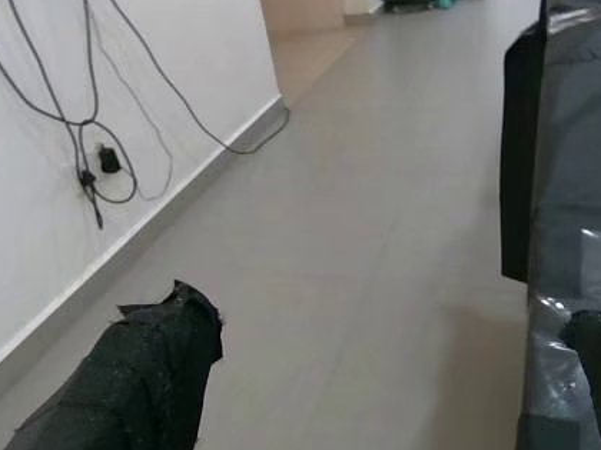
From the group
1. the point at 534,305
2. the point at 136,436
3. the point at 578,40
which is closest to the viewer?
the point at 136,436

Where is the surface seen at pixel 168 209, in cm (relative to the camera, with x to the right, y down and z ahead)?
(-36.4, -4.0, 167.2)

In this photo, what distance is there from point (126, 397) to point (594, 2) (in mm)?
578

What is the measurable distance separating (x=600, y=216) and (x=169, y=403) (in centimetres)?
22.8

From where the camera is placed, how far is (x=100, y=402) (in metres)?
0.07

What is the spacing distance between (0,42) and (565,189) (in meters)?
1.21

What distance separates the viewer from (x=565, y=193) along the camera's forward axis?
10.63 inches

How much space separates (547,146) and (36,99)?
119.7cm

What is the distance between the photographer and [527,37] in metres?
0.78

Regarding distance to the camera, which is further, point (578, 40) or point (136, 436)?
point (578, 40)

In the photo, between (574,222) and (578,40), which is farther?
(578,40)

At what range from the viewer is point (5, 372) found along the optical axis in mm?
1255

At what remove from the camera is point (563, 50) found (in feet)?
1.42

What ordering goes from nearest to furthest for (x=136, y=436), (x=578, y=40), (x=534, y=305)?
1. (x=136, y=436)
2. (x=534, y=305)
3. (x=578, y=40)

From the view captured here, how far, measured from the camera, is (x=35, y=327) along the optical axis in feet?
4.31

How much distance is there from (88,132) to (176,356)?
1424mm

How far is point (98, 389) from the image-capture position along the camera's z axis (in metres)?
0.07

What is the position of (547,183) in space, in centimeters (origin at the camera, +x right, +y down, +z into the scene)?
(12.4, -2.1, 28.3)

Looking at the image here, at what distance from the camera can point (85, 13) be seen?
1376 mm

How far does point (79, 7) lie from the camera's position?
4.453ft

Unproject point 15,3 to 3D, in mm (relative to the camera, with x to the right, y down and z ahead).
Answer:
(-553, -432, 1221)

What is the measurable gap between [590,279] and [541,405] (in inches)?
2.72
